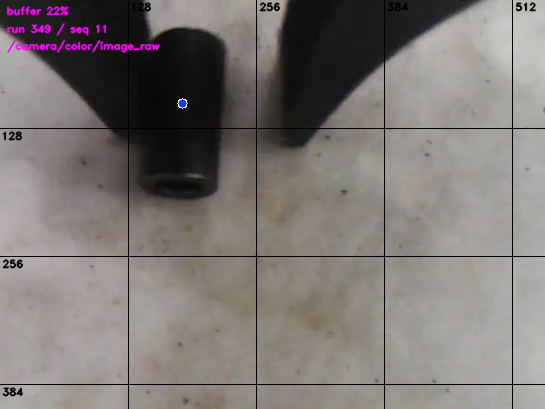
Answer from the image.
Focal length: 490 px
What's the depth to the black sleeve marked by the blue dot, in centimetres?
About 10.6 cm
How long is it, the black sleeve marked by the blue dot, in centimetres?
About 3.7 cm
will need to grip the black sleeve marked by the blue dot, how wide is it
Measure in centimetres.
About 1.8 cm
